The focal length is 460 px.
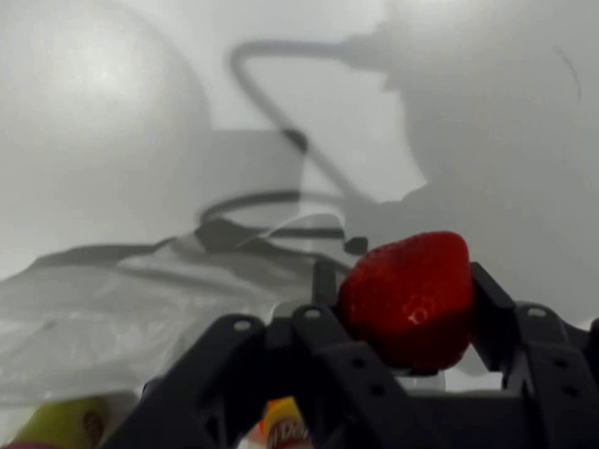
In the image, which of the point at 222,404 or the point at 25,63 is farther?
the point at 25,63

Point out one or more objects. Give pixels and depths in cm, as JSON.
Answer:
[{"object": "red toy", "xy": [412, 305], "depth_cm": 12.8}]

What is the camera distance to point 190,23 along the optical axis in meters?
0.21

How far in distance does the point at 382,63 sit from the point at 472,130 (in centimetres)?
5.7

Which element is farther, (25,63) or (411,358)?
(25,63)

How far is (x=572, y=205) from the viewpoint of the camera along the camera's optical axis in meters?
0.24

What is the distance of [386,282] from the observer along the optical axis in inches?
5.22

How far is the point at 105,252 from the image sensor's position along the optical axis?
0.24 m

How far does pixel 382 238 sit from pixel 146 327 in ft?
0.42

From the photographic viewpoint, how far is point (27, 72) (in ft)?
0.70

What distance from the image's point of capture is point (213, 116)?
22.2 centimetres

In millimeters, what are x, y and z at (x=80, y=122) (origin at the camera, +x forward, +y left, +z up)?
(221, 103, 48)

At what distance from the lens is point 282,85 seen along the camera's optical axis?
0.22m

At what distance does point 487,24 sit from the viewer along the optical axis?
211mm

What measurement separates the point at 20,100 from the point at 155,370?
0.472ft

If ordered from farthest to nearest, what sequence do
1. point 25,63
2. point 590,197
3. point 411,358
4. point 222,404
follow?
point 590,197 > point 25,63 > point 411,358 > point 222,404

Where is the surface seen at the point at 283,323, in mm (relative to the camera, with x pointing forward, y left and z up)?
(128, 4, -28)

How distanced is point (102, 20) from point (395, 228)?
0.562 feet
